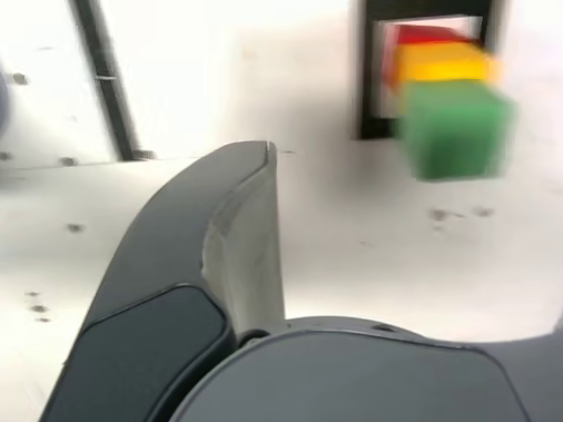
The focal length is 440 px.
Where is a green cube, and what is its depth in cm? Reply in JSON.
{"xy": [455, 125], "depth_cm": 21.1}
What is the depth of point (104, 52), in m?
0.30
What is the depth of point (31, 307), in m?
0.43
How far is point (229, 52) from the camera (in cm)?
30.3
